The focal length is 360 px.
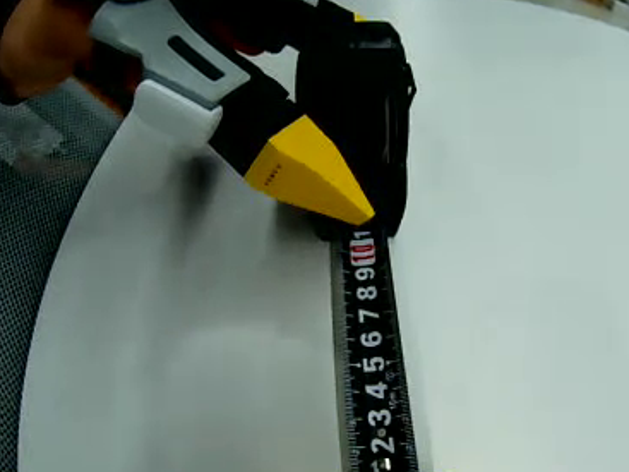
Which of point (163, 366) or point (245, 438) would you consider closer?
point (245, 438)

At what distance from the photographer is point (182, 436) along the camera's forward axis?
13.0cm

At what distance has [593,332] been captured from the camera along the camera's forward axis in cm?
11.8

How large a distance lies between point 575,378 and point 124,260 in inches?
9.16

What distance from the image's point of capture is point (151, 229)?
197 mm

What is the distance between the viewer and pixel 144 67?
96 mm

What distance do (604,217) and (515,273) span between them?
0.071 m

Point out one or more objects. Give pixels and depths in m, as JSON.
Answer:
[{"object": "blade", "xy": [371, 350], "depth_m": 0.123}]

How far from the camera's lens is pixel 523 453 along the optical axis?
10.0 cm

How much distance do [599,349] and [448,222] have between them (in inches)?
3.59

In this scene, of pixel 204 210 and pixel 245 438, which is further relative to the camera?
pixel 204 210

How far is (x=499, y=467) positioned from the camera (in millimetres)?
100

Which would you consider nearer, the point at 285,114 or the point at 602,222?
the point at 285,114

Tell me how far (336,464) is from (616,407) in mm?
119

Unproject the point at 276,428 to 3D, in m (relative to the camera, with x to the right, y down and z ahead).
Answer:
(-0.017, 0.072, 0.126)

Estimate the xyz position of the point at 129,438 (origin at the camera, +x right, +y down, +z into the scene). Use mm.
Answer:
(-91, 85, 133)

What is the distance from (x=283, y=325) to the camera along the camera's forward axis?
14.9cm

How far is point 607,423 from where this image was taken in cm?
9.6
